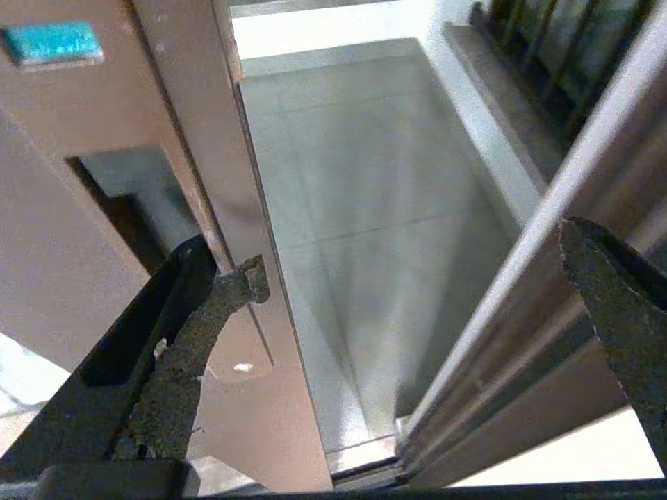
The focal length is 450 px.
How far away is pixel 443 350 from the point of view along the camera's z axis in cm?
115.5

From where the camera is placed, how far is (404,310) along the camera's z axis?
3.957ft

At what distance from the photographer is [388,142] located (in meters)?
1.47

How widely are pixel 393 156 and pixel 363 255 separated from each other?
373mm

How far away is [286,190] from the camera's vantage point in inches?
54.63

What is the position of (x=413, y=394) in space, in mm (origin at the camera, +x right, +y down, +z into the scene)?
(203, 363, 1110)

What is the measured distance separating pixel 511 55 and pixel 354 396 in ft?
3.34

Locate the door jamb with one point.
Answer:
(617,167)

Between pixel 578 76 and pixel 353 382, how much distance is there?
0.93m

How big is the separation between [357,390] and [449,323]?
0.993ft

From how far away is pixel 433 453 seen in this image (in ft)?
2.63

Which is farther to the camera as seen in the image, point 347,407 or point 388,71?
point 388,71

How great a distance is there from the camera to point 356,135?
58.33 inches

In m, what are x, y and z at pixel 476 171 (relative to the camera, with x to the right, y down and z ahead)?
(0.461, -0.252, 1.403)

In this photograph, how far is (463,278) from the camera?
4.080 ft

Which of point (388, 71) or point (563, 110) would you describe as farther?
point (388, 71)

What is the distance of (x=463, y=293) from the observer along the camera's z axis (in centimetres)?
122.4

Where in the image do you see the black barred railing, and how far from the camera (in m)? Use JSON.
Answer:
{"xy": [540, 42], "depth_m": 1.111}
